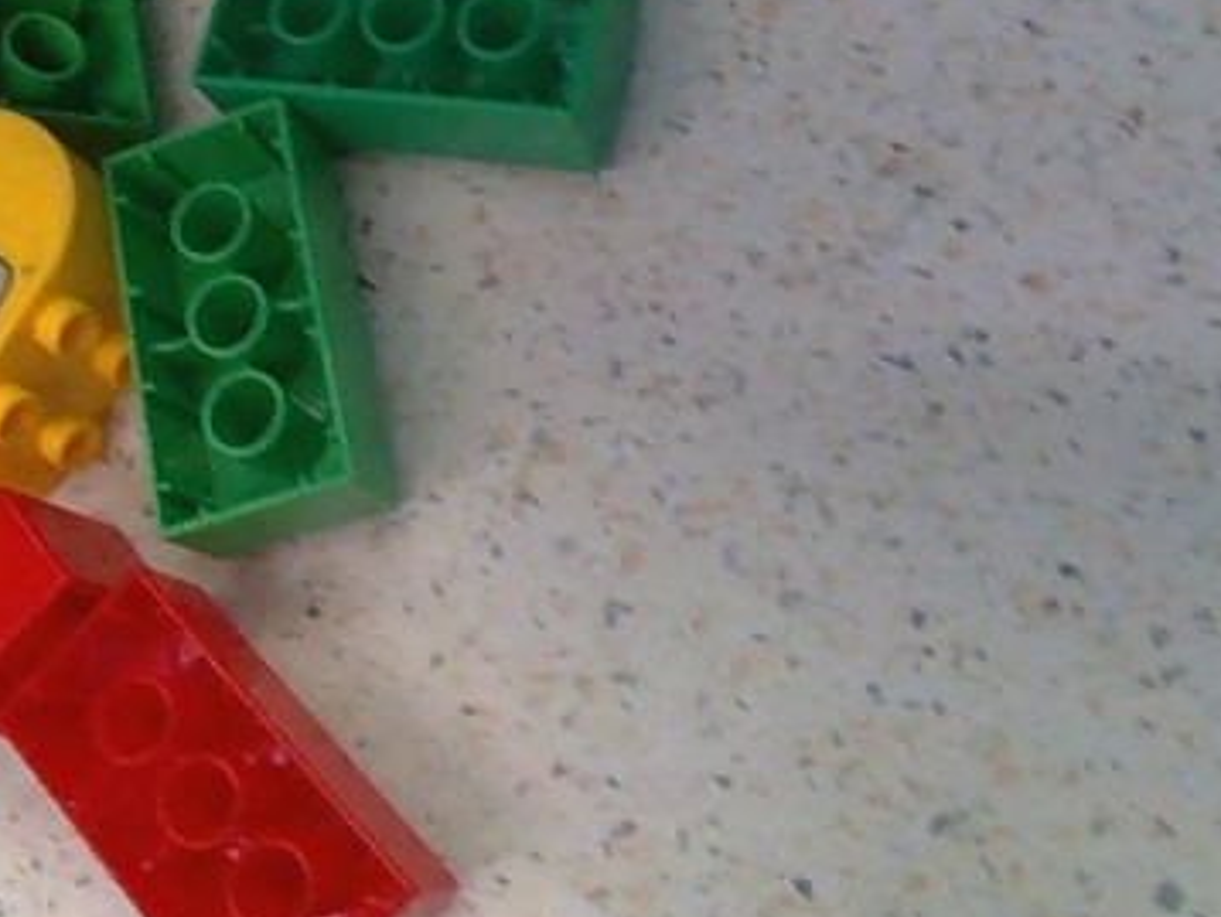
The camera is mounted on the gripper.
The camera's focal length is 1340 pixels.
1. Guess how far the long green plastic brick @ (271, 448) is from the lens. [centimeters]
About 19.6cm from the camera.
2. How long is the long green plastic brick @ (271, 448) at its longest point, in centimeters?
I'd put the long green plastic brick @ (271, 448) at 6.6cm.
3. how wide is the long green plastic brick @ (271, 448), more than 1.5cm? Reply YES or NO.
YES.
